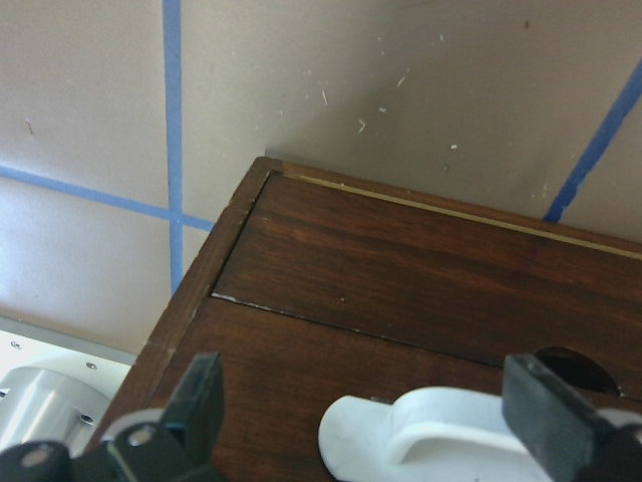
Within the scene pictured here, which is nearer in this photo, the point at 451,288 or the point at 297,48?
the point at 451,288

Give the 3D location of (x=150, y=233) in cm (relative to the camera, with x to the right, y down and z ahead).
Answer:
(-13.3, -0.5, 35.1)

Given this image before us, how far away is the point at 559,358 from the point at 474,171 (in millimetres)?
116

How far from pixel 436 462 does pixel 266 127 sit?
7.87 inches

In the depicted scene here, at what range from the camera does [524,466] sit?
16.2 cm

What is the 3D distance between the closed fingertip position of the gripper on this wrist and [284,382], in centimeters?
3.3

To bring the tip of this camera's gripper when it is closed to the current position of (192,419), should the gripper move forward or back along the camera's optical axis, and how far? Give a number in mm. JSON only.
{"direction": "back", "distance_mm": 46}

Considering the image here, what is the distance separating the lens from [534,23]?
0.220 meters

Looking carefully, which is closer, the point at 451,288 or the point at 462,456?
the point at 462,456

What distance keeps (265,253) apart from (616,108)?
0.191 metres

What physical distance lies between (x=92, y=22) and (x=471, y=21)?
20.2 cm

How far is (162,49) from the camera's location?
26.0 centimetres

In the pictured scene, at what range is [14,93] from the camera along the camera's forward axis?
296 mm

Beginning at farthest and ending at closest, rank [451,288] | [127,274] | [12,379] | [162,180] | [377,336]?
[12,379], [127,274], [162,180], [451,288], [377,336]

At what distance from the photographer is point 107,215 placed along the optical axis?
1.141 feet

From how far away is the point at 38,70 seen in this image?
0.925 feet

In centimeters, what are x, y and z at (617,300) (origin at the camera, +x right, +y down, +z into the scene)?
(14.6, 3.1, 23.7)

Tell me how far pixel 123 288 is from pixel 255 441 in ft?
0.948

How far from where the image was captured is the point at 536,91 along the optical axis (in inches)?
9.41

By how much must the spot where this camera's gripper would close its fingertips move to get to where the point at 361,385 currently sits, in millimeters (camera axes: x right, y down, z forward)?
(1, 16, 16)

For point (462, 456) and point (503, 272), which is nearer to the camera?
point (462, 456)

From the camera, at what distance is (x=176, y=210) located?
1.091ft

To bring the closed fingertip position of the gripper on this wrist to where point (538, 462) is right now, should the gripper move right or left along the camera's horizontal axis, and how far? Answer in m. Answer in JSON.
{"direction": "right", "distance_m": 0.041}

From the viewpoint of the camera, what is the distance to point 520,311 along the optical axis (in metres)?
0.218

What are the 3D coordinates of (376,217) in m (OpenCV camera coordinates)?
(0.026, -0.012, 0.256)

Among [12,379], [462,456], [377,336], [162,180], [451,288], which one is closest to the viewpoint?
[462,456]

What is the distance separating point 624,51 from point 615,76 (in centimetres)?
1.2
